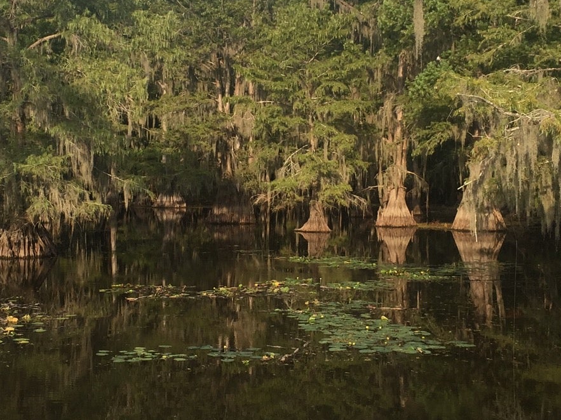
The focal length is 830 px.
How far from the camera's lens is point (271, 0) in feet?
132

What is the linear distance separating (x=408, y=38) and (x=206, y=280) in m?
12.2

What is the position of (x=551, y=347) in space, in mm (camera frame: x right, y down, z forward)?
(3658, 1853, 11695)

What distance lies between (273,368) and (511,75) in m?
7.11

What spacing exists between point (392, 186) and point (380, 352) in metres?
17.2

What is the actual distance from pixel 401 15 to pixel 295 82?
4517 millimetres

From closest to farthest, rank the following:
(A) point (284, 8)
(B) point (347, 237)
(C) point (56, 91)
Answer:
(C) point (56, 91), (B) point (347, 237), (A) point (284, 8)

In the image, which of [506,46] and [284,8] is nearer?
[506,46]

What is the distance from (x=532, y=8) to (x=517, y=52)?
8.95 m

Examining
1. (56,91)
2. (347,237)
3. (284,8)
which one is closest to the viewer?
(56,91)

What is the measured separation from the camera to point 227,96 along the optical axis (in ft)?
111

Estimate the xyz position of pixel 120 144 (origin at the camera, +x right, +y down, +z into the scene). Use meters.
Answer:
(-4.26, -1.75, 21.75)

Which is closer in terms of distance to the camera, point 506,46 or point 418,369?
point 418,369

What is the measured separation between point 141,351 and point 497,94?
5.87 m

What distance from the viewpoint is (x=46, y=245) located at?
70.7ft

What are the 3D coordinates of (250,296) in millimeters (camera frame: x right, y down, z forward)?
(-570, 1594, 15552)

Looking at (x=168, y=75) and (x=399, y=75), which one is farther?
(x=168, y=75)

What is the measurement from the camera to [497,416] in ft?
28.9

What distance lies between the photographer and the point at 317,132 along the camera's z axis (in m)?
26.8

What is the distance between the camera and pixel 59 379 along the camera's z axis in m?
9.82

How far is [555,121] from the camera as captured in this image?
975 cm

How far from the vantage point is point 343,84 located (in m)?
27.4

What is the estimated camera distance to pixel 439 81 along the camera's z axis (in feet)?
66.0
